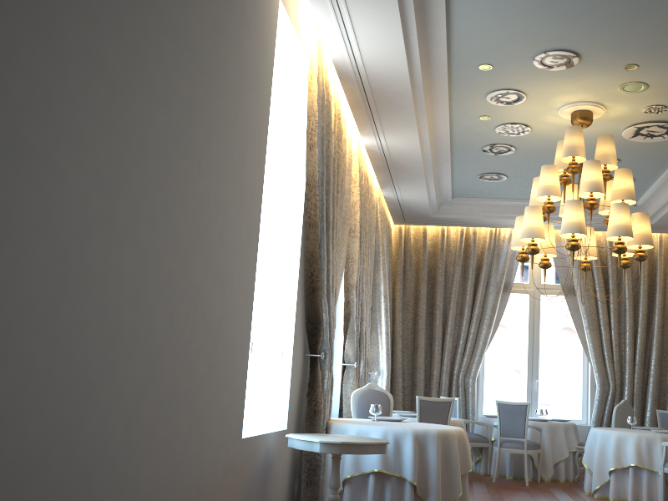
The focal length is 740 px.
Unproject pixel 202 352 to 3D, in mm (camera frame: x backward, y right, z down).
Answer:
(-4281, -755, 589)

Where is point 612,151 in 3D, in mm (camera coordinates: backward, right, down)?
(-7853, 2988, -1062)

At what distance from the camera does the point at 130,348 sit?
3.36m

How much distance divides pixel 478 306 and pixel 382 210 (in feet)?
8.63

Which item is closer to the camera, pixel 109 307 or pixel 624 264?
pixel 109 307

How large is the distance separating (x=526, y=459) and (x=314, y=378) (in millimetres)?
4274

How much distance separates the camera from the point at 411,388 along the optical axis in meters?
12.8

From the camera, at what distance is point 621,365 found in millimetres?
12153

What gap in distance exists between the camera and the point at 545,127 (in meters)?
8.66

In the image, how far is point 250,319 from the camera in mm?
5230

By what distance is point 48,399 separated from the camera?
2.71 meters

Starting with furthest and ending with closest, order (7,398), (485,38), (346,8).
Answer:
(485,38) > (346,8) > (7,398)

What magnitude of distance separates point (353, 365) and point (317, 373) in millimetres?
2328

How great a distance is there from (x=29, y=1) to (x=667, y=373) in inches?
472

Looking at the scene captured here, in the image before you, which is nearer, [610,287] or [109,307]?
[109,307]

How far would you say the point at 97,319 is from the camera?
305 cm

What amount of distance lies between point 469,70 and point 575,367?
1329 cm

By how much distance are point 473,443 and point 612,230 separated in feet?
15.4

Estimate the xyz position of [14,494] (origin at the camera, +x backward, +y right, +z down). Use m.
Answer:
(-2.52, -1.07, 0.82)

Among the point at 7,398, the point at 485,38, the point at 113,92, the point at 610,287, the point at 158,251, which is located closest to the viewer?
the point at 7,398

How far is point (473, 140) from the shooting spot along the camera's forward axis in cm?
930

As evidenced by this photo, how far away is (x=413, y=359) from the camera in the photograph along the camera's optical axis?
506 inches

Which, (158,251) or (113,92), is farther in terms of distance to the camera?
(158,251)
